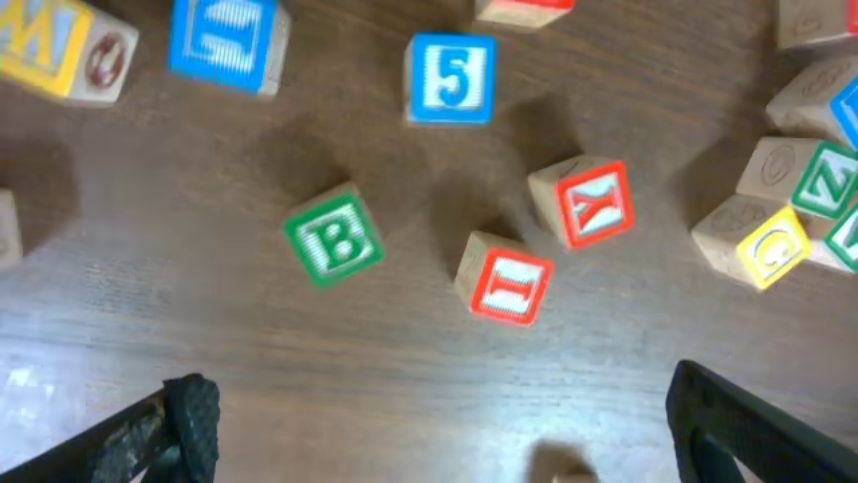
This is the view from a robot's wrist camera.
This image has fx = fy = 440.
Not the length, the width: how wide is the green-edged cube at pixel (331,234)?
I'd put it at 1.2 in.
